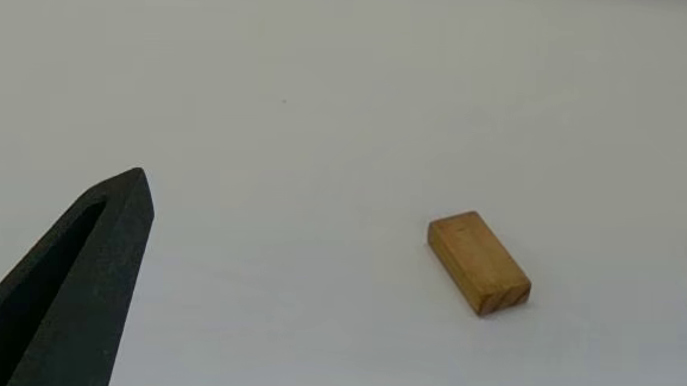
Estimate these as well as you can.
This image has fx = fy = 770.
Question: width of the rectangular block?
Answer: 0.031 m.

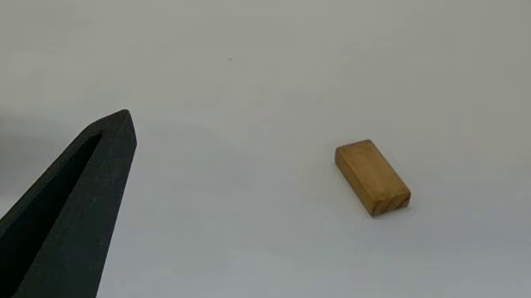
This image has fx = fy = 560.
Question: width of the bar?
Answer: 0.031 m.

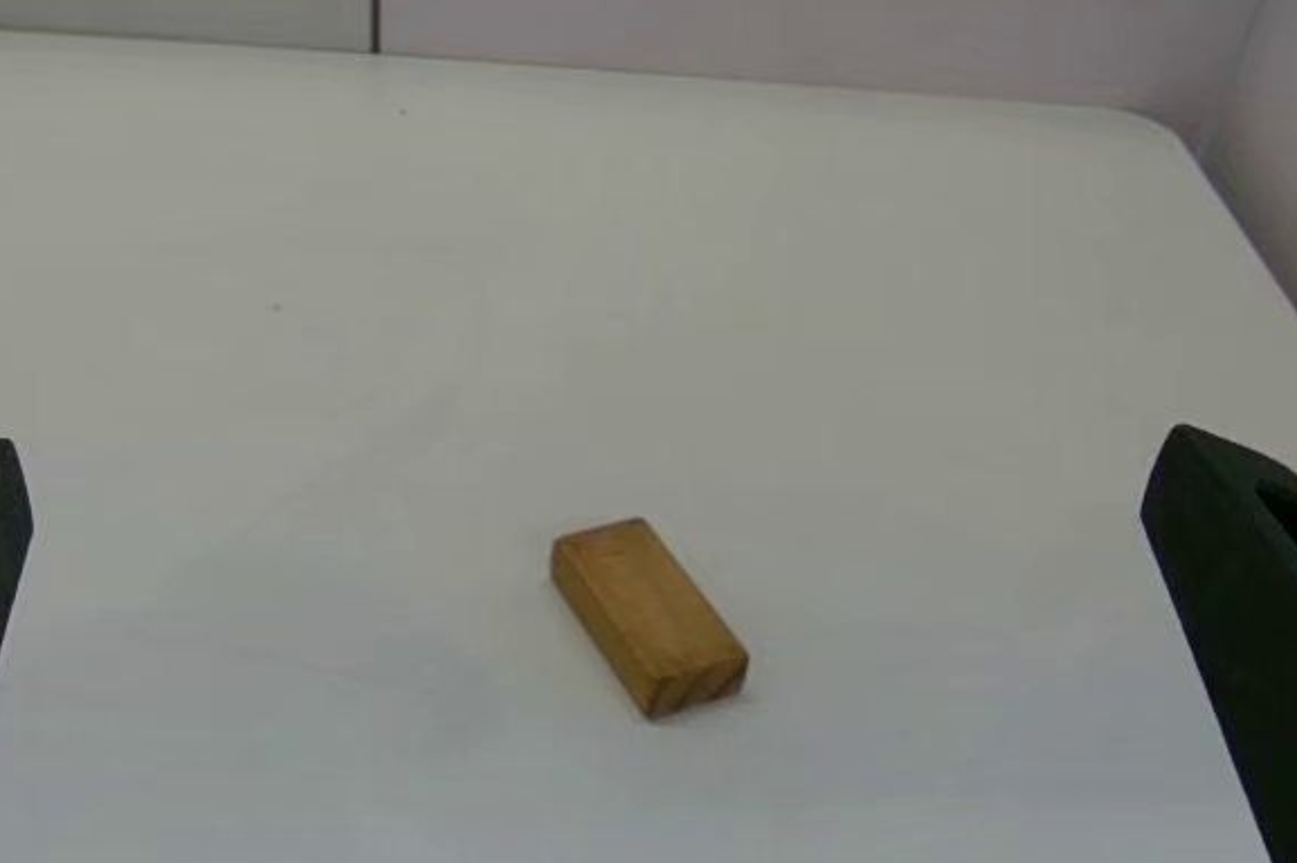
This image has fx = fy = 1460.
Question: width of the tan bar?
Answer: 0.032 m.

